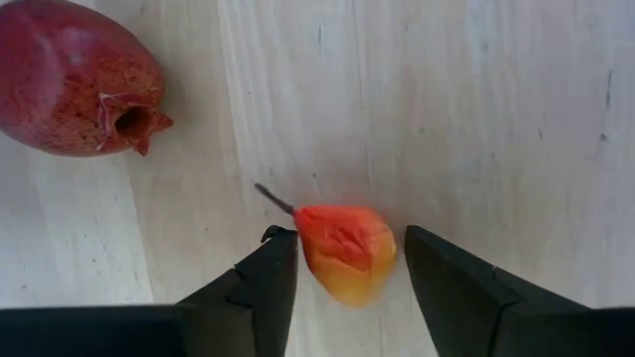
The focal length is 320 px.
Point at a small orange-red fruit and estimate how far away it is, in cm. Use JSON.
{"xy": [345, 255], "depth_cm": 9.3}
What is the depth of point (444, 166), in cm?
10.3
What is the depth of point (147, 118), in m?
0.09
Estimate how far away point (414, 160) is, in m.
0.10
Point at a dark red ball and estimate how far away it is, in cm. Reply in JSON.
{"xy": [73, 80], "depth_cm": 8.3}
